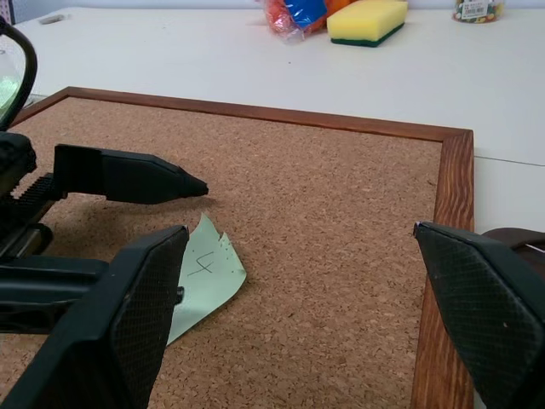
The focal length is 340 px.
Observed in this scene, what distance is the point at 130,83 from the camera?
14.67 inches

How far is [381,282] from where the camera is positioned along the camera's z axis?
142 millimetres

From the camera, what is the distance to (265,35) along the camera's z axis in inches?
17.97

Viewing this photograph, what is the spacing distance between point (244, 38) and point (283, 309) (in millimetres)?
420

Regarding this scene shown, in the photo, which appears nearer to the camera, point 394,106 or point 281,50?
point 394,106

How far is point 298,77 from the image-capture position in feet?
1.12

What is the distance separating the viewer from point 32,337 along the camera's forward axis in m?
0.14

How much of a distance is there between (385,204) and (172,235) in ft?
0.41

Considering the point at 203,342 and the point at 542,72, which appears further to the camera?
the point at 542,72

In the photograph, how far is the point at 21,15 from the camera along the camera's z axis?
0.82 meters

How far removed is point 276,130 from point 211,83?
14.3 centimetres

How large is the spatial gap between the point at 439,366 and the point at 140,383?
0.10 metres

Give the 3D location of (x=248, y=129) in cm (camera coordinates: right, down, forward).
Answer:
(-1.5, -5.7, 25.2)

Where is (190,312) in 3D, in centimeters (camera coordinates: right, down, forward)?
(-3.3, 4.5, 13.9)

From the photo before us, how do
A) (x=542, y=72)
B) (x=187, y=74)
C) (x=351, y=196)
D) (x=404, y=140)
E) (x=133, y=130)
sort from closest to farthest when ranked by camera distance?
(x=351, y=196), (x=404, y=140), (x=133, y=130), (x=542, y=72), (x=187, y=74)

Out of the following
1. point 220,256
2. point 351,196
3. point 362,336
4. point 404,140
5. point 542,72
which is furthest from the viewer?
point 542,72

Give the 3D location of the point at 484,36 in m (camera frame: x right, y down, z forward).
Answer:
(0.250, -0.195, 0.381)

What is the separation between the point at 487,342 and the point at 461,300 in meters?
0.01

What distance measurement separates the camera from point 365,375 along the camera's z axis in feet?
0.38

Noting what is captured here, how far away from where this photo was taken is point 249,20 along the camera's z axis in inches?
20.73

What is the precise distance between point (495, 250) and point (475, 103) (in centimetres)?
24.8

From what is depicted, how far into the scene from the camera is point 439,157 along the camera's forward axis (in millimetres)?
203

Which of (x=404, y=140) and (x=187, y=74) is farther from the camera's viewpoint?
(x=187, y=74)
